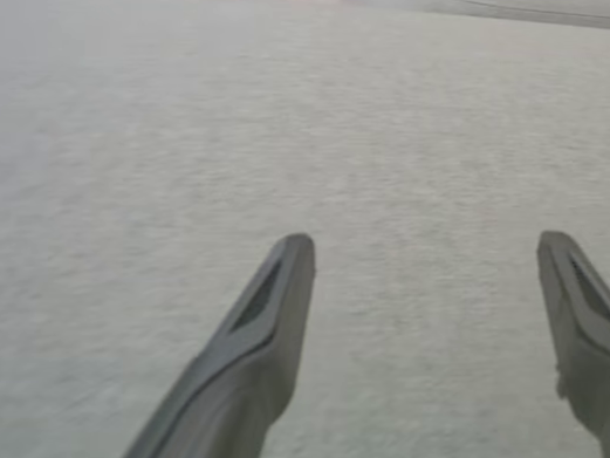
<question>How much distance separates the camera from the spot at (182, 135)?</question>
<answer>24.1 centimeters.</answer>
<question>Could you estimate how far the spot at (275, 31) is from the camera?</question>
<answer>32.9 centimeters.</answer>
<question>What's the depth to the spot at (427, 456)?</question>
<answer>14.3 centimeters.</answer>
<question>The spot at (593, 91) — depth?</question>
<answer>27.5 centimeters.</answer>
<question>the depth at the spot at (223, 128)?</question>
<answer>24.4 centimeters.</answer>
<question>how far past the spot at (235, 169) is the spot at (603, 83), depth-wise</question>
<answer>6.2 centimeters.</answer>
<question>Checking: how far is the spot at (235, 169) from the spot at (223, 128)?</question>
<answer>2.9 centimeters.</answer>
